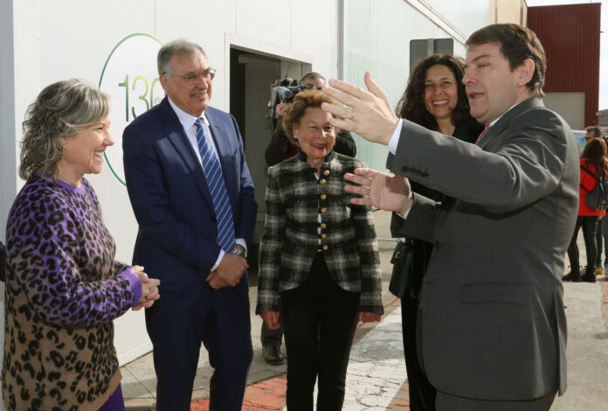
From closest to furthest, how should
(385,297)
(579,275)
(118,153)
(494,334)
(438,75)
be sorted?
1. (494,334)
2. (438,75)
3. (118,153)
4. (385,297)
5. (579,275)

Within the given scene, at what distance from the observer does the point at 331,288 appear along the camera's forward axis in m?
3.28

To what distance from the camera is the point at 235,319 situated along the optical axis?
3.17 meters

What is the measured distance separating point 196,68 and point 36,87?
56.1 inches

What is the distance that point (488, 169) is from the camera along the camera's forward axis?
1579mm

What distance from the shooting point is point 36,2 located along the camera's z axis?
153 inches

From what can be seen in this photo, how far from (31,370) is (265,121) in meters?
7.26

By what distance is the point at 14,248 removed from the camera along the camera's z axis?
2.08m

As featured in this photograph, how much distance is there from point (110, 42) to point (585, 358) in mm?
4825

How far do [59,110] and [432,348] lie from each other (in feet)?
5.10

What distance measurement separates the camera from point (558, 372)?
199cm

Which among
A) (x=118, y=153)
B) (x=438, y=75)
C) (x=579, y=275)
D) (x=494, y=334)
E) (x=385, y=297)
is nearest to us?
(x=494, y=334)

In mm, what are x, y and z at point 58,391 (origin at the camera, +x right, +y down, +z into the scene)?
(-843, 637, 2119)

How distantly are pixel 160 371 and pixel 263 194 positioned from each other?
6174mm

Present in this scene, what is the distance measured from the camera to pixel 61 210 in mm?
2113

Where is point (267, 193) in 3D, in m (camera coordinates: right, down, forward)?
(-0.20, -0.06, 3.38)

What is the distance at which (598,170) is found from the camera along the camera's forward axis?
9.09 metres

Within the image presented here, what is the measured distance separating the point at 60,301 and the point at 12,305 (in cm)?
22

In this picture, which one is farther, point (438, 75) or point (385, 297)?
point (385, 297)

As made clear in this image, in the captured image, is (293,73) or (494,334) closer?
(494,334)

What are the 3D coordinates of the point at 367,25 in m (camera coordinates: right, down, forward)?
(1.20, -3.40, 11.70)

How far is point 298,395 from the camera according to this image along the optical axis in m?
3.25

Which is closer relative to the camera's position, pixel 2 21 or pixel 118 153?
pixel 2 21
